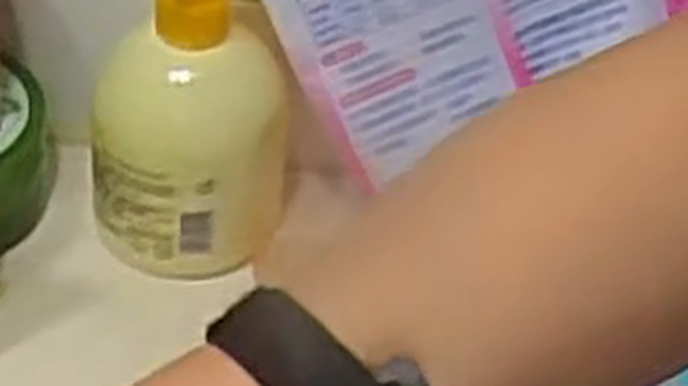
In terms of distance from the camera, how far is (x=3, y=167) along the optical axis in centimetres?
64.6

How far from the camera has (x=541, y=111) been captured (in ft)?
1.217

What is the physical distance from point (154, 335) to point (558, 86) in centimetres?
33.0

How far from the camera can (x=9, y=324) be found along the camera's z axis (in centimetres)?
63.7

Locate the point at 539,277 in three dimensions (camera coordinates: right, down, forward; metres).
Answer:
(0.047, 0.020, 0.358)

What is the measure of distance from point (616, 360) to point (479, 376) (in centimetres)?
3.7

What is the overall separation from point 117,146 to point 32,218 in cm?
6.3

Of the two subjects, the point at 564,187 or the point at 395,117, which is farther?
the point at 395,117

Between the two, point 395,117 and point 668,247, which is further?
point 395,117

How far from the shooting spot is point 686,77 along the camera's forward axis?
356 millimetres

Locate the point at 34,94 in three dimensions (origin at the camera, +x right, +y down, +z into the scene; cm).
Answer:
(-14.2, -4.5, 67.5)

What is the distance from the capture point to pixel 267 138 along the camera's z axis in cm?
65.5

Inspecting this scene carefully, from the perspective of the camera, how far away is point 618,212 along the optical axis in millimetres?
354

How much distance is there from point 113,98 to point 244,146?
6.0 cm

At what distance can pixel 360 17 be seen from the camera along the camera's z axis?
0.623m

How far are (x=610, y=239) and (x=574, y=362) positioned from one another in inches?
1.32

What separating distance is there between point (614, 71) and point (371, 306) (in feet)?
0.278

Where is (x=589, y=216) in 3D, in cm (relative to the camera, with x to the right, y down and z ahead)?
(5.8, 0.6, 35.4)

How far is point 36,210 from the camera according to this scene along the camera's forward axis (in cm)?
67.8

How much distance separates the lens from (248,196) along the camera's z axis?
64.8cm
